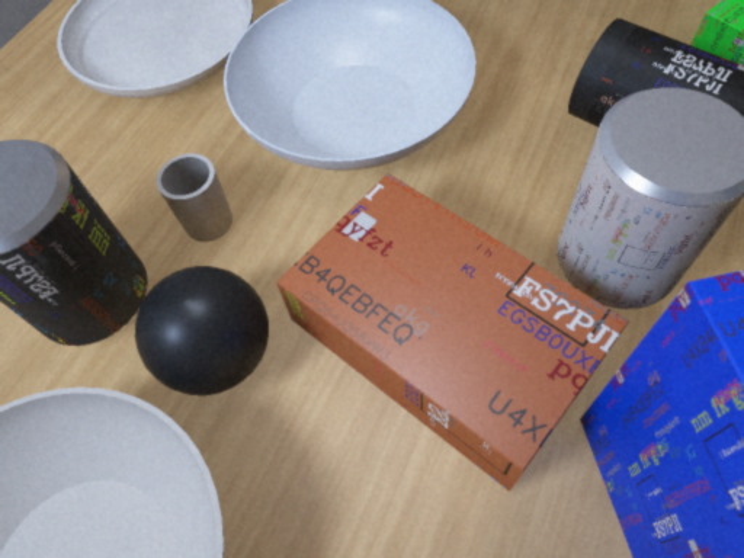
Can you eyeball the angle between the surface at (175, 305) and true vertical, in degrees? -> 82 degrees
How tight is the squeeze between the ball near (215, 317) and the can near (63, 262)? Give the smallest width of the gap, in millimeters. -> 27 mm
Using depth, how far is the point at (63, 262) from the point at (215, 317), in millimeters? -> 84 mm
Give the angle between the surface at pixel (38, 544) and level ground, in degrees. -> 0 degrees
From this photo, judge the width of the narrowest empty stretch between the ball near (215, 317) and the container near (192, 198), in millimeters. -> 48 mm
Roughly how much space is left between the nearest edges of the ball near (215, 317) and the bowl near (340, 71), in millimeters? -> 88 mm
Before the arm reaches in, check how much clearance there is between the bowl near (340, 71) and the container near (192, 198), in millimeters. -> 33 mm
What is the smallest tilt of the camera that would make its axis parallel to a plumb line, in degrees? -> 30 degrees
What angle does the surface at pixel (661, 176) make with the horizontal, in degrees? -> 0 degrees
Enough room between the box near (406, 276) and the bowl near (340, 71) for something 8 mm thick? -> Yes
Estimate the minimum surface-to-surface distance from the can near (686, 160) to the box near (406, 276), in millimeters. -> 26 mm
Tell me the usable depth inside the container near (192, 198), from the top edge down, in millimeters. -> 47 mm
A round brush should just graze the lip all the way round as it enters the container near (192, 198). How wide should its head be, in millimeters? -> 30 mm
